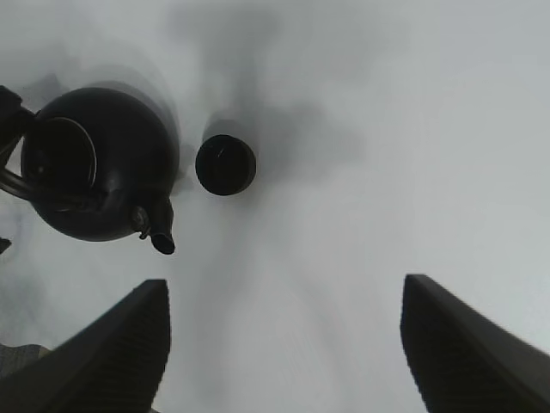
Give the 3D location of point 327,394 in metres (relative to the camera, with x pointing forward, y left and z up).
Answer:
(0.368, -0.045, -0.172)

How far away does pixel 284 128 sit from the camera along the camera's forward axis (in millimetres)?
380

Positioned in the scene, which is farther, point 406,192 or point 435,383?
point 406,192

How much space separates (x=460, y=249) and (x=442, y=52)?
153 millimetres

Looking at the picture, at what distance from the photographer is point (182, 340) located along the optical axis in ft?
1.359

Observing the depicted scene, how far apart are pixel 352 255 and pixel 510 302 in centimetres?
11.9

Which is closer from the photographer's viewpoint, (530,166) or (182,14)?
(530,166)

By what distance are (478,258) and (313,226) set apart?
0.130 m

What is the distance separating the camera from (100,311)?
44.6cm

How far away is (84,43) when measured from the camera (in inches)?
17.72

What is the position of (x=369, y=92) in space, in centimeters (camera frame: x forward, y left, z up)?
(35.6, -7.8, 8.2)

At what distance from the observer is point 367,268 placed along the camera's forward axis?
0.357 m

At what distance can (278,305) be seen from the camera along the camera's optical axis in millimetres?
382

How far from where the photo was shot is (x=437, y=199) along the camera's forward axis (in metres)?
0.339

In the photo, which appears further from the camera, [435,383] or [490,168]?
[490,168]

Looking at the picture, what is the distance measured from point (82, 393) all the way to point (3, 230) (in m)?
0.499

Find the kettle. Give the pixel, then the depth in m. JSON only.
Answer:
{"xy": [95, 164], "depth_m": 0.339}

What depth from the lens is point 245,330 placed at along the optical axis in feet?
1.289

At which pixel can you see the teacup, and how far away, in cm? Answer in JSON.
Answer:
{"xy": [225, 164], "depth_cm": 38.5}
